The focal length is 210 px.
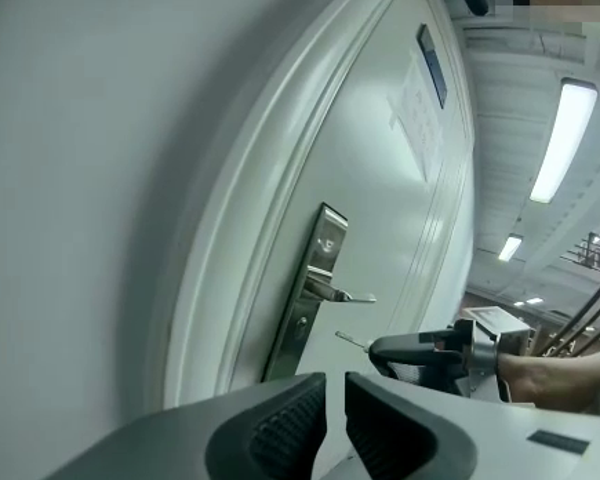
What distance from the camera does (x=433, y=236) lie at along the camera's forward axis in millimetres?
789

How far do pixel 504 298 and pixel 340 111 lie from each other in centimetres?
593.5

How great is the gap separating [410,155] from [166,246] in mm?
581

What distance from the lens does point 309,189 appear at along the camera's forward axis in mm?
310

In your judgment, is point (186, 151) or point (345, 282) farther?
point (345, 282)

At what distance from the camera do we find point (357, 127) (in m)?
0.351

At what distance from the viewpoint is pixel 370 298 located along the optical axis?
1.186 ft

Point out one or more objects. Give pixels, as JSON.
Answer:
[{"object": "key", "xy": [352, 340]}]

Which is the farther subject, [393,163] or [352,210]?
[393,163]

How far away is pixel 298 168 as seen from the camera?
0.285 m

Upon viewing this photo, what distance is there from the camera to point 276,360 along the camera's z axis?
0.312 meters

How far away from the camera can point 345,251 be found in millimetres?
397

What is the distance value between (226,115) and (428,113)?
2.123ft

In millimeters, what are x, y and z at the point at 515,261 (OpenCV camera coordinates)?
(3838, 227, 2588)

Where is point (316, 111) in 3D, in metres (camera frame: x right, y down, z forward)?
(0.019, -0.183, 0.278)

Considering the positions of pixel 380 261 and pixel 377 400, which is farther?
pixel 380 261

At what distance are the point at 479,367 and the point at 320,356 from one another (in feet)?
1.117

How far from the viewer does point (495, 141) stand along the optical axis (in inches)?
51.74
